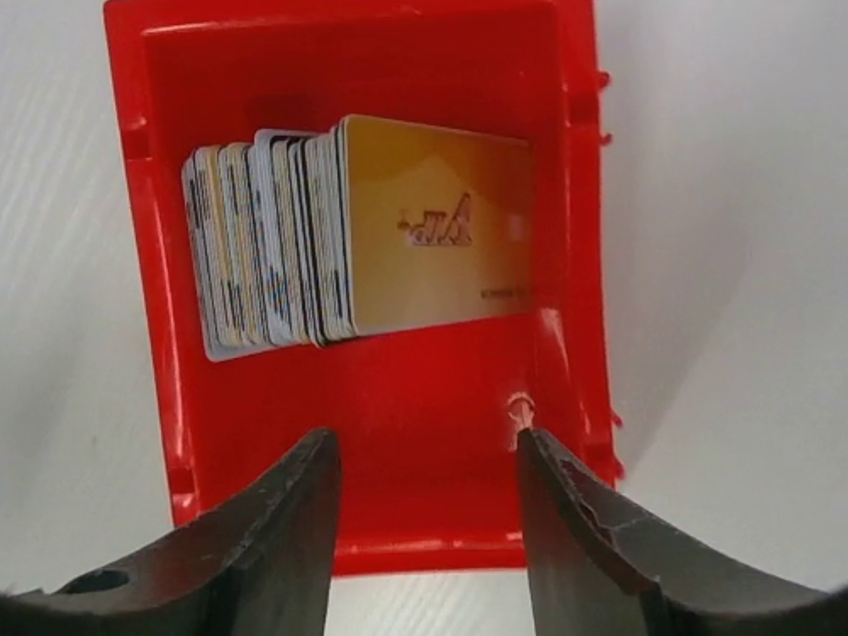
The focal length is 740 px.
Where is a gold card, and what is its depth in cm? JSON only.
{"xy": [440, 180], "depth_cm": 21.7}
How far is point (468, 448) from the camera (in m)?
0.275
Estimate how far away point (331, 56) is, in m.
0.209
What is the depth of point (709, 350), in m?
0.270
